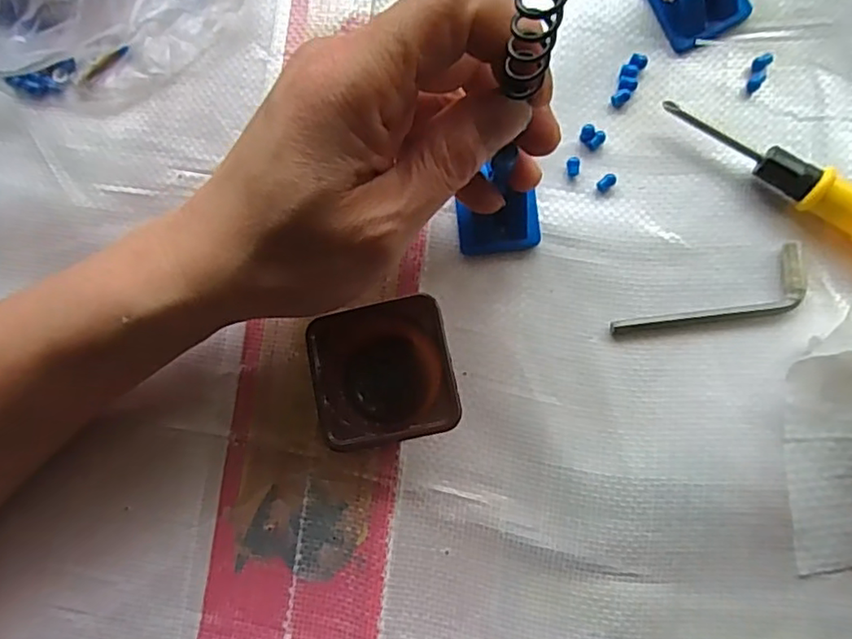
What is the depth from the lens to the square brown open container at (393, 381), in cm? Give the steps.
Opposite edges: (312, 389), (451, 358)
Real size across the line of sight ≈ 5.7 cm
Apparent size = √((451 - 312)² + (389 - 358)²) = 142 px
Focal length ≈ 590 px
Distance from the camera = focal length × real size / apparent size = 590 × 5.7 / 142 = 23.7 cm
